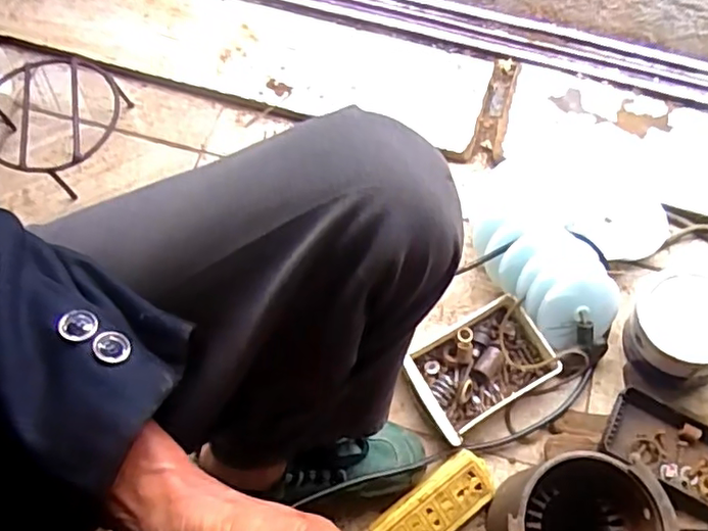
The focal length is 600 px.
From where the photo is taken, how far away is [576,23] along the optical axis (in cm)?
98.2

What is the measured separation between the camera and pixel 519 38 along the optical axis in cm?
96.5

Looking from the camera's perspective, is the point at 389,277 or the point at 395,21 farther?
the point at 395,21

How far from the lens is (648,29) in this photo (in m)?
0.972

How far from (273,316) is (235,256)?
3.7cm

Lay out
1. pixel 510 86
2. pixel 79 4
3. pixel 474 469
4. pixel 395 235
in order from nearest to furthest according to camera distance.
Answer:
pixel 395 235
pixel 474 469
pixel 510 86
pixel 79 4

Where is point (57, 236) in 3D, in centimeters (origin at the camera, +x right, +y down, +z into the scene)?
(-18.3, -1.8, 39.0)

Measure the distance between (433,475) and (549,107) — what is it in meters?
0.574

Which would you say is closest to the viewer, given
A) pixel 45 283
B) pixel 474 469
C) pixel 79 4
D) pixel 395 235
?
pixel 395 235

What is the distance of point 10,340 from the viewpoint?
1.052 ft

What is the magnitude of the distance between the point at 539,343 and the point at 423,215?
0.509 m

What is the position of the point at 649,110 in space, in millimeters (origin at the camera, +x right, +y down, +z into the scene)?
(462, -242, 917)

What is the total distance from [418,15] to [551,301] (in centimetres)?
54.6

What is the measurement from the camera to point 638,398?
718 mm

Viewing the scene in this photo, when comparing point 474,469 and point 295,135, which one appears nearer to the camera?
point 295,135

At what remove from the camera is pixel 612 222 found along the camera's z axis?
2.652ft

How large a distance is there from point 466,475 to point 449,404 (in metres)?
0.089

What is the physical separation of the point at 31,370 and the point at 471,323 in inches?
21.68

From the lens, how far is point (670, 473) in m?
0.694

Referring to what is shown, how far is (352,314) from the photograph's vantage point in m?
0.320

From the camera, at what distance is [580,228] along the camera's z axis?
79.0 centimetres

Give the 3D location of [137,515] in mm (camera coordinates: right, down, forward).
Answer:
(-108, 126, 312)

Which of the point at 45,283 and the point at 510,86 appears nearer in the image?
the point at 45,283
